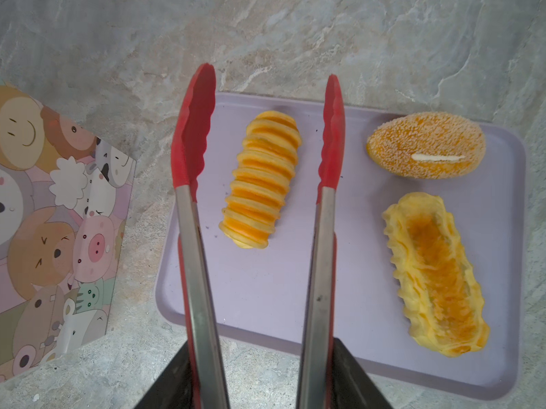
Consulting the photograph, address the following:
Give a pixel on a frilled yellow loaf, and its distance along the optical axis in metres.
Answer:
(437, 279), 0.213 metres

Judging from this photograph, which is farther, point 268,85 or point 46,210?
point 268,85

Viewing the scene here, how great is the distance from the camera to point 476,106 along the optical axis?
293 mm

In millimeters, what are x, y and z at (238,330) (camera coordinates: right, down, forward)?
(-40, 134, 249)

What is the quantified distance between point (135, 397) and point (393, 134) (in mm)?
391

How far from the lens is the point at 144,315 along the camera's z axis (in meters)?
0.26

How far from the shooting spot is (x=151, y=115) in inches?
12.33

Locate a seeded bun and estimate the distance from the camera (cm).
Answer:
(426, 150), 23.4 cm

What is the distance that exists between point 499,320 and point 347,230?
17.2 cm

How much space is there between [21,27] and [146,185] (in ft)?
1.08

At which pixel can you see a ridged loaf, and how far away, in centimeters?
(260, 180), 24.3 centimeters

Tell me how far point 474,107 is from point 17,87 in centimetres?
61.9

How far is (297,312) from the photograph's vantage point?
25.0 centimetres

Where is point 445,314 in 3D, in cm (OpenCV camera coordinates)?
(15.3, 9.2, 20.6)

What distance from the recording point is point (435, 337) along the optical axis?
8.04 inches

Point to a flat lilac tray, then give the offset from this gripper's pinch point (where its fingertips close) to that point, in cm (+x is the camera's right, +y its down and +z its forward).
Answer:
(264, 291), offset (-0.4, 3.7, 16.6)

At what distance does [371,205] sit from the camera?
10.67 inches

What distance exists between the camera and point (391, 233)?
23.3 cm

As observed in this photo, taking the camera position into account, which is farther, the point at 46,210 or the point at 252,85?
the point at 252,85

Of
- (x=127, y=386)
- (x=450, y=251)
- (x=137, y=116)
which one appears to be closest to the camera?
(x=450, y=251)

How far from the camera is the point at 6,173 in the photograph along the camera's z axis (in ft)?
0.52
